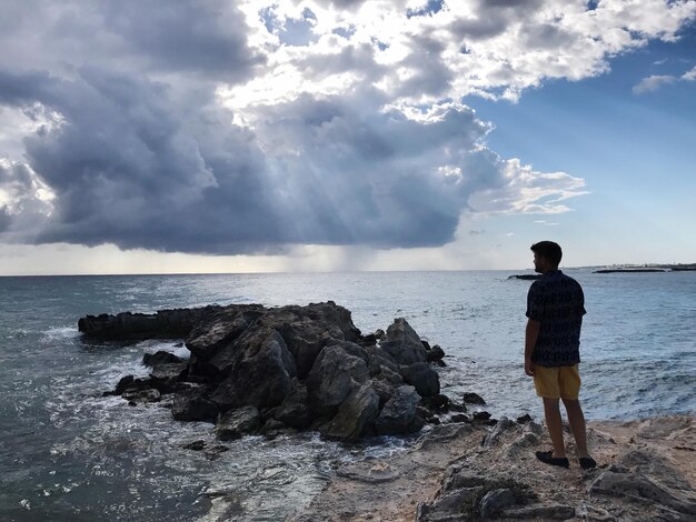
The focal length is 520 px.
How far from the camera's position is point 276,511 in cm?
912

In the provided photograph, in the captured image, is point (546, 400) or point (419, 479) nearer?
point (546, 400)

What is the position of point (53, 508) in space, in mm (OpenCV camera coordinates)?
(-5530, 4652, 9773)

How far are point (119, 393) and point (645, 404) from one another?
1881 cm

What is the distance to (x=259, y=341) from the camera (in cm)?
1869

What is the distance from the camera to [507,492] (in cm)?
671

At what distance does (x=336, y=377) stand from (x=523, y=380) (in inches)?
387

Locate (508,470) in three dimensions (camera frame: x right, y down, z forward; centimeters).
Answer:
(229, 299, 742)

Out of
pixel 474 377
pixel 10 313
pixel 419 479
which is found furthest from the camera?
pixel 10 313

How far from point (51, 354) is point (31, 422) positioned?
1667cm

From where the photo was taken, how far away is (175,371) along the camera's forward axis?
73.9 ft

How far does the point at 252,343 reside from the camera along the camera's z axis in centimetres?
1877

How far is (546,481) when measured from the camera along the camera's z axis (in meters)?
7.05

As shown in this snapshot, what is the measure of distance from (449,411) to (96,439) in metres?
10.4

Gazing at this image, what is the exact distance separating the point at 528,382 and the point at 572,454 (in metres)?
13.6

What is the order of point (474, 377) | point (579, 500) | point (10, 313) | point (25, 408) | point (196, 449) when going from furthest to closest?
point (10, 313) → point (474, 377) → point (25, 408) → point (196, 449) → point (579, 500)

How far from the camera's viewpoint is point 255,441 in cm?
1357

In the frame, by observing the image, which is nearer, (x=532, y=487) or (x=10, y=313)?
(x=532, y=487)

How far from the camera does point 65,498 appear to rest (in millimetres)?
10211

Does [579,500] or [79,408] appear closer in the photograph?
[579,500]

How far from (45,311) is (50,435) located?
57598 mm

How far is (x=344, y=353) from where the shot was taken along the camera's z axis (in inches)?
661

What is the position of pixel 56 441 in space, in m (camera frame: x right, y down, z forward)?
(-7.90, 4.89, 14.06)
